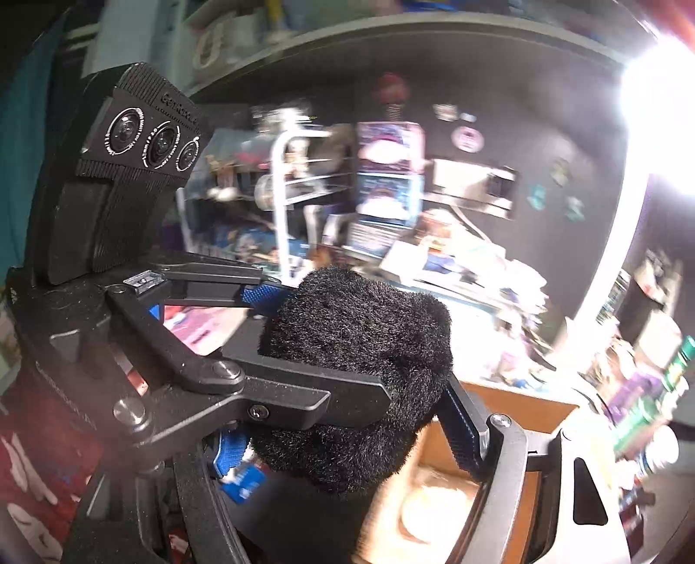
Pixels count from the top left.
Under 30 cm from the camera, the open cardboard box at (536, 409)? Yes or no?
Answer:
Yes
How much farther from the camera is the point at (389, 105) than the point at (168, 184)?
Answer:
26.9 cm
how far away is the point at (389, 105) from the open cardboard box at (536, 409)
Answer:
48.5 cm
Out of the point at (481, 185) and the point at (326, 408), which one is the farther away?
Answer:
The point at (481, 185)
Please compute the straight-line distance between the point at (512, 132) and the point at (481, 185).
Answer:
13.3 cm
Is the point at (512, 132) or is the point at (170, 239) the farther one from the camera?
Answer:
The point at (170, 239)
